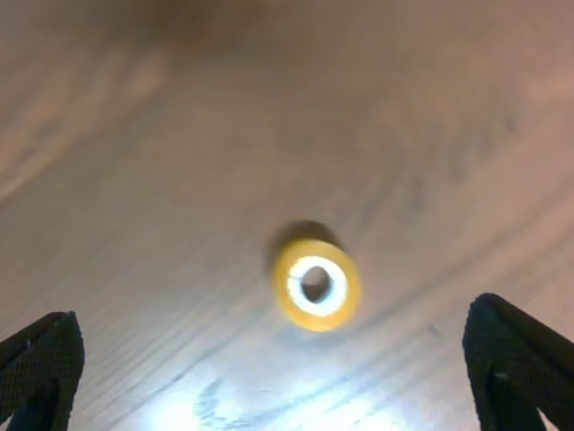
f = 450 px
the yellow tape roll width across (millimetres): 55
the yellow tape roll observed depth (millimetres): 281
